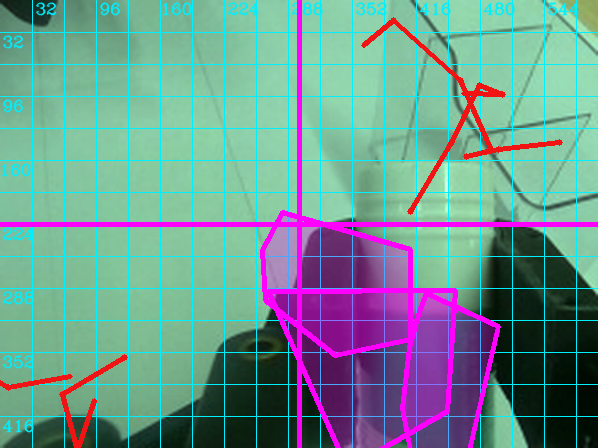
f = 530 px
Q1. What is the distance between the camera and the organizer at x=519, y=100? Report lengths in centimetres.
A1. 24.5

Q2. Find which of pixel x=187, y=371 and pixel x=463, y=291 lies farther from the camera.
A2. pixel x=187, y=371

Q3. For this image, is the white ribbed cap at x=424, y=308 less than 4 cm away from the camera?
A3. Nope

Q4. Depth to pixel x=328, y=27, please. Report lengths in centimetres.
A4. 38.0

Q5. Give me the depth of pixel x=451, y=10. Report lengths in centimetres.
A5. 23.7

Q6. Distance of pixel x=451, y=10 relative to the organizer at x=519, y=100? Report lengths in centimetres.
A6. 5.4

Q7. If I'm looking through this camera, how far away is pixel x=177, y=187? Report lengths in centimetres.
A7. 28.1

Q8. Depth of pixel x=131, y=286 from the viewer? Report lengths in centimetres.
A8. 24.4

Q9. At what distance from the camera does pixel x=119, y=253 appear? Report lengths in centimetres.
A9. 25.5

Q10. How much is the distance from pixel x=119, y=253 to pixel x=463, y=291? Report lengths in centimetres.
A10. 20.1

